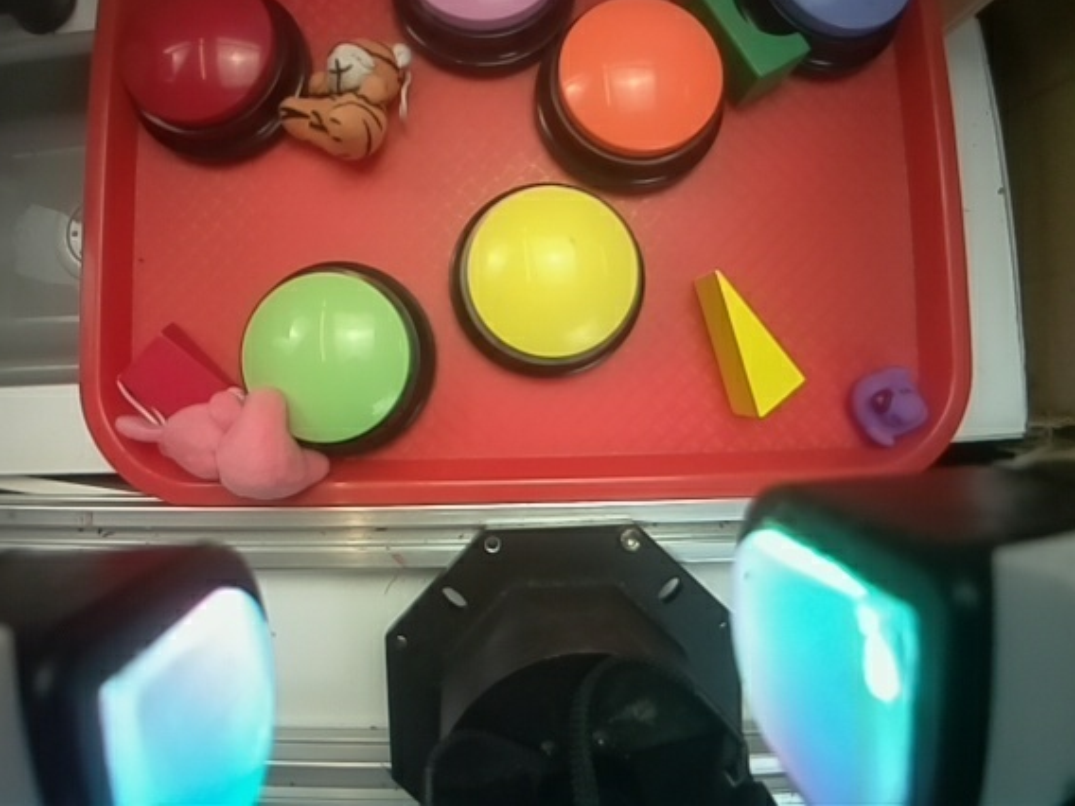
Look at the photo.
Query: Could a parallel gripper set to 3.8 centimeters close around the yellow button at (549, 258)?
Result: no
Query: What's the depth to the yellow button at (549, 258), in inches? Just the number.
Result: 10.1
